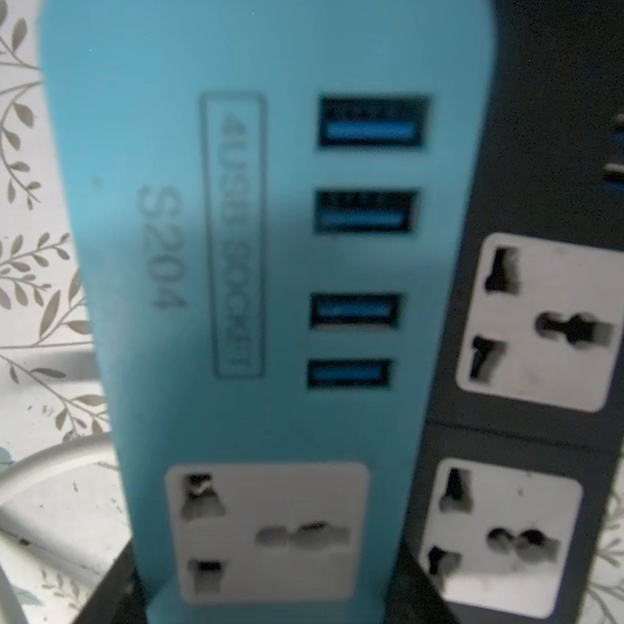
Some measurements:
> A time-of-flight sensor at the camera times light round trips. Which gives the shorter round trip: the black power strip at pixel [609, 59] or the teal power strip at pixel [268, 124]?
the teal power strip
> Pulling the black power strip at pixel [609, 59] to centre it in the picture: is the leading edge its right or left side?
left
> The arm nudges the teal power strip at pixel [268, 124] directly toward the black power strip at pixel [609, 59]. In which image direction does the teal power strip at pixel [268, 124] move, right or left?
right
